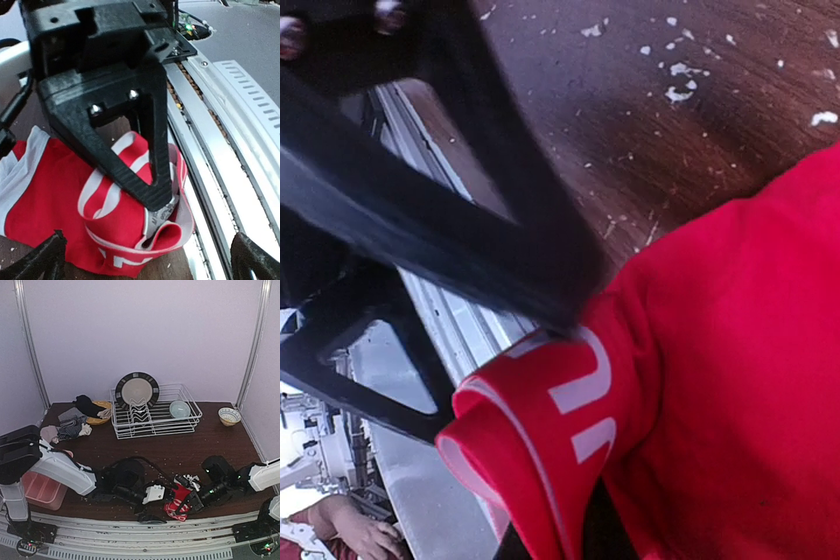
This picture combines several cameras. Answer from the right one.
How far do you reckon point <619, 68> is from the red cloth at <789, 350>?
A. 8.2 inches
B. 17.0 inches
C. 1.9 inches
D. 4.0 inches
Answer:
D. 4.0 inches
Depth estimate for the red cloth at <789, 350>, please.
A. 2.1 inches
B. 2.9 inches
C. 1.5 inches
Answer:
B. 2.9 inches
Not the pixel distance, the real one: how far is point <716, 353> from point <576, 392>?
A. 2.9 inches
B. 6.1 inches
C. 12.7 inches
D. 1.4 inches
Answer:
D. 1.4 inches
Point <576, 392> is less than 6 inches from camera, true?
A. No
B. Yes
Answer:
B. Yes
How far is point <695, 85> from where the picture was taken?
A. 3.8 inches
B. 1.6 inches
C. 1.0 inches
D. 2.5 inches
Answer:
A. 3.8 inches
In this image, which is closer: point <716, 353> or point <542, 524>?
A. point <542, 524>
B. point <716, 353>
Answer:
A. point <542, 524>
